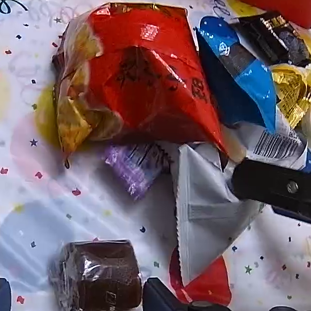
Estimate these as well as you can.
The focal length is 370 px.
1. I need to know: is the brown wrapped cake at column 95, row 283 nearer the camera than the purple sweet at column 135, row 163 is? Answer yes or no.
Yes.
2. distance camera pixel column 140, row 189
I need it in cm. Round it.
Somewhere near 19 centimetres.
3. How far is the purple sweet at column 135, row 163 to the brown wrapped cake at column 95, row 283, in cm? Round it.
Roughly 7 centimetres in a straight line.
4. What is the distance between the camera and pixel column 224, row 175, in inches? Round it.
7 inches.
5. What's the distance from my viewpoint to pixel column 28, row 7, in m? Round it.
Around 0.23 metres.
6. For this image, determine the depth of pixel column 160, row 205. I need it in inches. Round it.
8 inches from the camera.
